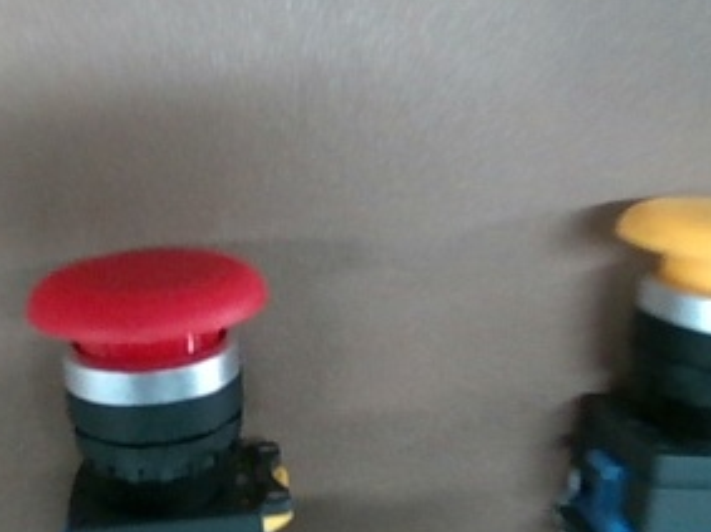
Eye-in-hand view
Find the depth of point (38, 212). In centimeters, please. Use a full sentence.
The camera is separated from point (38, 212) by 16.7 centimeters.

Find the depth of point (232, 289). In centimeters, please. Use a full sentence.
The camera is separated from point (232, 289) by 15.3 centimeters.

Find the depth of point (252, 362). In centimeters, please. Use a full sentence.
The camera is separated from point (252, 362) by 18.0 centimeters.

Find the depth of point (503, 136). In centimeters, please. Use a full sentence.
The camera is separated from point (503, 136) by 17.9 centimeters.

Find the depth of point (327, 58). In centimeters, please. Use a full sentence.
The camera is separated from point (327, 58) by 17.1 centimeters.

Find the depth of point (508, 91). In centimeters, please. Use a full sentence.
The camera is separated from point (508, 91) by 17.7 centimeters.

